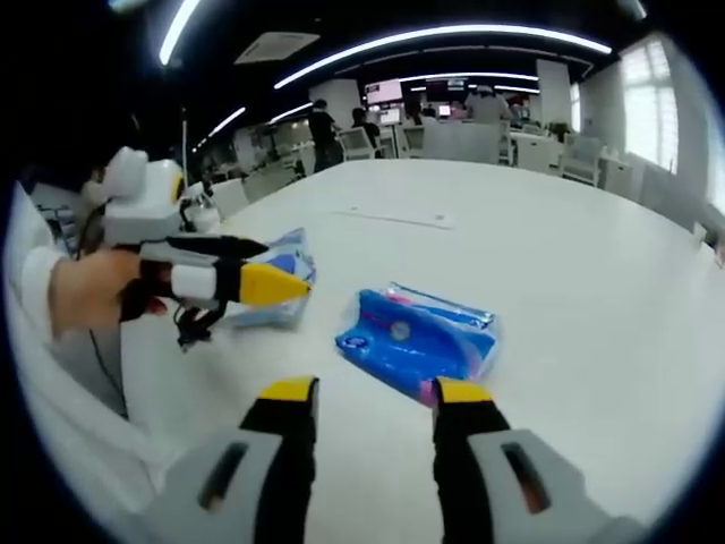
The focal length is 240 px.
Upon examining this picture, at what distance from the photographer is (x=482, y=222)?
39.5 cm

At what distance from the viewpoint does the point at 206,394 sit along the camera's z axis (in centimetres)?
18.8

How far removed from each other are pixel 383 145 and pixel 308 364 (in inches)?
136.69

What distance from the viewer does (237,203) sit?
6.136ft

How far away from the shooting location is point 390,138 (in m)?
3.249

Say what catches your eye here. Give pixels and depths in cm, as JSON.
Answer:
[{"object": "blue pack", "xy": [414, 329], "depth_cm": 21.2}, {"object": "Deeyeo pack", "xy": [289, 254], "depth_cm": 37.8}]

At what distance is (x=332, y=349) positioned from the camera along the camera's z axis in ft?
0.750

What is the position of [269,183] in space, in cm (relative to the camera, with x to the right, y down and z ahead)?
(-225.5, -200.2, 450.8)

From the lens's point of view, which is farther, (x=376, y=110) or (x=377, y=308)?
(x=376, y=110)

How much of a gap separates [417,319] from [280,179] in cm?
524.7

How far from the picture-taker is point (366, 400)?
0.179 meters

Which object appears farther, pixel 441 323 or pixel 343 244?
pixel 343 244

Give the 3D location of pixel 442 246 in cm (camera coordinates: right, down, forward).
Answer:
(10.5, -4.4, 34.9)

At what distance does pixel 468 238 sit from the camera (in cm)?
35.8

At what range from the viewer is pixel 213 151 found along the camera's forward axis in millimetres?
4045

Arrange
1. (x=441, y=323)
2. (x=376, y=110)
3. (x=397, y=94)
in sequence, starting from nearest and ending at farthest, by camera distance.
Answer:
(x=441, y=323)
(x=397, y=94)
(x=376, y=110)

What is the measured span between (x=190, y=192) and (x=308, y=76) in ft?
18.727

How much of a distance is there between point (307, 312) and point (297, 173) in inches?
197.82
